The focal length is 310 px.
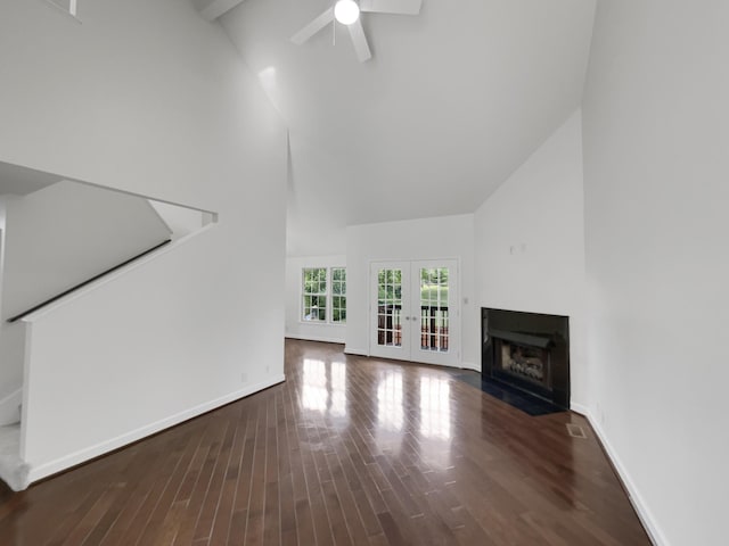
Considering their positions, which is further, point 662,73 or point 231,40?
point 231,40

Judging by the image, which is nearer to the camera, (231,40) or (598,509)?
(598,509)

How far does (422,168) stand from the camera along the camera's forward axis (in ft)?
15.9

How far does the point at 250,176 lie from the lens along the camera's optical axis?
4.29 m

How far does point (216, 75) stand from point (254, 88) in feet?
2.01

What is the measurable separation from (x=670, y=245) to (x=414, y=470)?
2300 millimetres

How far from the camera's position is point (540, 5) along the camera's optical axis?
281cm

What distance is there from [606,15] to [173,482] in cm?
511

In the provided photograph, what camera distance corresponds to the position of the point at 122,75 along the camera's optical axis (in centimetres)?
285

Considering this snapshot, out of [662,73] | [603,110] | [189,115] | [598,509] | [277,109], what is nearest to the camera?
[662,73]

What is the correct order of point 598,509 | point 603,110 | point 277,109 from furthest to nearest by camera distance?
point 277,109 > point 603,110 > point 598,509

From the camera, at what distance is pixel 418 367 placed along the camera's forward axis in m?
5.70

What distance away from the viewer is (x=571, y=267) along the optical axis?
381 cm

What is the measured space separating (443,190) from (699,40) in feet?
12.5

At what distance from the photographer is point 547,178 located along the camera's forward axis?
4102mm

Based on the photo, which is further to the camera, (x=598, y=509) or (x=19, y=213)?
(x=19, y=213)

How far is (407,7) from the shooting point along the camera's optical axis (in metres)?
2.55

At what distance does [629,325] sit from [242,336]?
159 inches

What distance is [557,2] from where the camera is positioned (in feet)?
9.20

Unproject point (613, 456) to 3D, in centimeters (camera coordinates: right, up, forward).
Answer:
(210, -156, 264)

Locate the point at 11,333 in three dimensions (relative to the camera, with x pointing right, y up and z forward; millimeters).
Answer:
(-3661, -633, 3238)

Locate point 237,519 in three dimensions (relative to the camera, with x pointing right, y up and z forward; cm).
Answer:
(-81, -157, 198)

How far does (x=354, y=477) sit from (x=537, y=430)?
6.72ft
